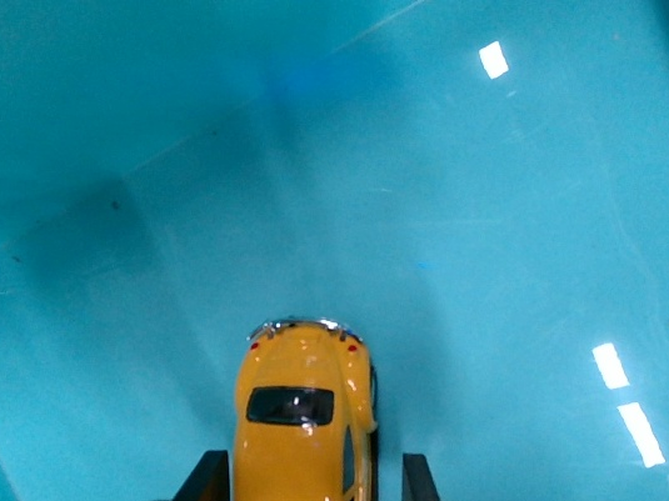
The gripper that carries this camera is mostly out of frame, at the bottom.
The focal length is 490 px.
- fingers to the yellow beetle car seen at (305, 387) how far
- The fingertips are 4.2 centimetres from the yellow beetle car seen at (305, 387).
